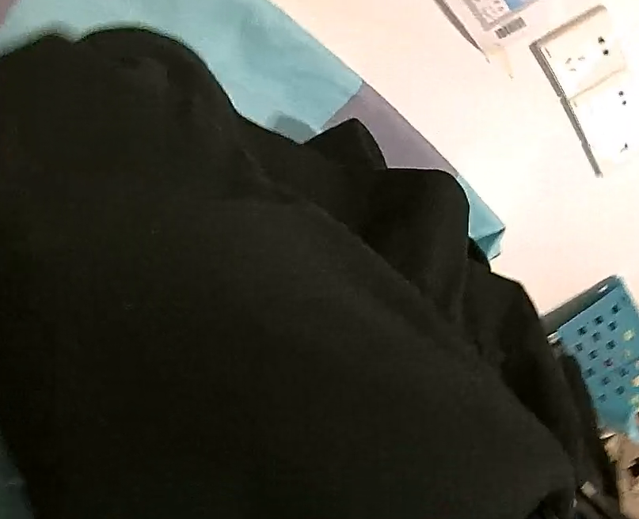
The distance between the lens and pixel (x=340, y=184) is 23.0 cm.
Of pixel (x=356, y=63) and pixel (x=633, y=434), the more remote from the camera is pixel (x=633, y=434).
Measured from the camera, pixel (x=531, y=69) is 40.2 cm away.
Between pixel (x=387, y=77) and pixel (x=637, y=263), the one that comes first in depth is pixel (x=387, y=77).
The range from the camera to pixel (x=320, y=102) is 37.3 cm.
